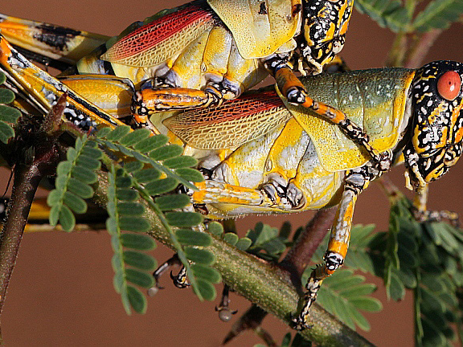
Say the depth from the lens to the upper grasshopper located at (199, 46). About 6.7 cm.
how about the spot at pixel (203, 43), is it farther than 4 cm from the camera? Yes.
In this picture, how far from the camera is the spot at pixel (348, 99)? About 6.5 cm.
